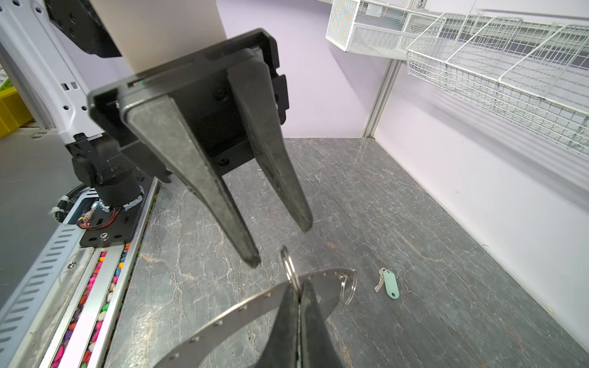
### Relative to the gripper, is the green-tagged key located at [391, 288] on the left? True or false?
false

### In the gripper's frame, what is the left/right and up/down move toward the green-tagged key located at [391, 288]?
16.9 cm to the right / 24.1 cm down

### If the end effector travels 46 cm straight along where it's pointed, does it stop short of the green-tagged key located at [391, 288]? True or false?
false

